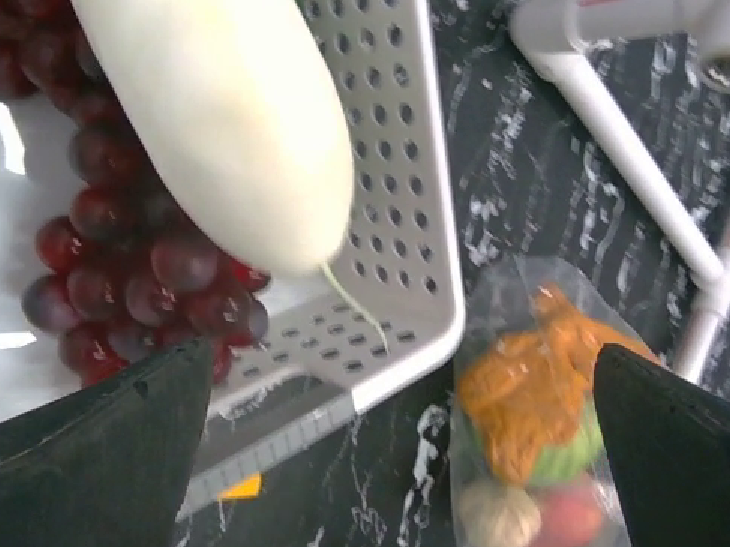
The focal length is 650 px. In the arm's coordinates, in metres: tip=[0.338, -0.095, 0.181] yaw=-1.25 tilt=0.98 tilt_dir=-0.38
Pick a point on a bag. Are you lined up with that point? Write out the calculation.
Bag: at (541, 538)
Where the gripper would land if it went straight down: (220, 294)
Error right in the image ≈ 0.207 m
Error up in the image ≈ -0.185 m
Image right, in the arm's axes = (cos(yaw), sin(yaw)) = (cos(-1.25), sin(-1.25)) = (0.315, -0.949)
Image up, in the arm's axes = (-sin(yaw), cos(yaw)) = (0.949, 0.315)
Move = error right × image right + error up × image up = 0.207 × (0.315, -0.949) + (-0.185) × (0.949, 0.315) = (-0.110, -0.255) m
Goal = tip + move = (0.338, -0.095) + (-0.110, -0.255) = (0.228, -0.350) m
Length of the move = √((-0.110)² + (-0.255)²) = 0.278 m
Lined up (within 0.02 m)? 0.278 ≥ 0.02, so no
